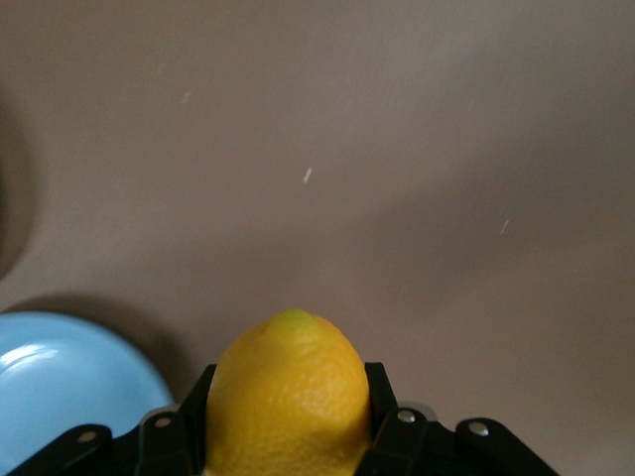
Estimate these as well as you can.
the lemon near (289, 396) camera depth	11.8cm
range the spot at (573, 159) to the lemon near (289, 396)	29.0cm
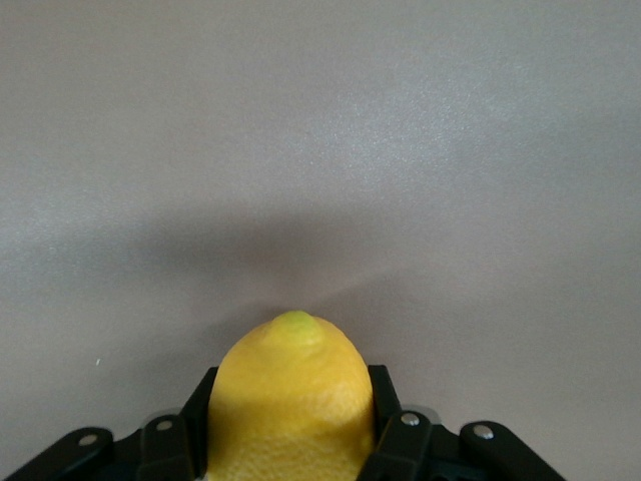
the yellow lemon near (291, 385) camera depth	12.1cm
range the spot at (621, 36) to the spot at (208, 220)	19.4cm
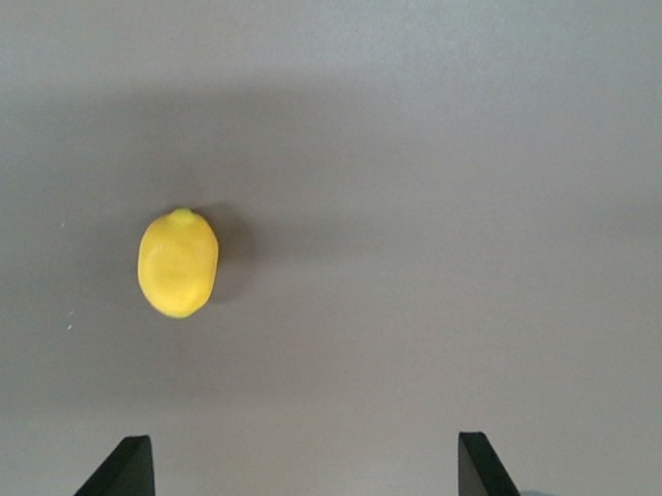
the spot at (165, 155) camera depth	42.5cm
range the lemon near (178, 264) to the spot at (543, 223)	30.7cm
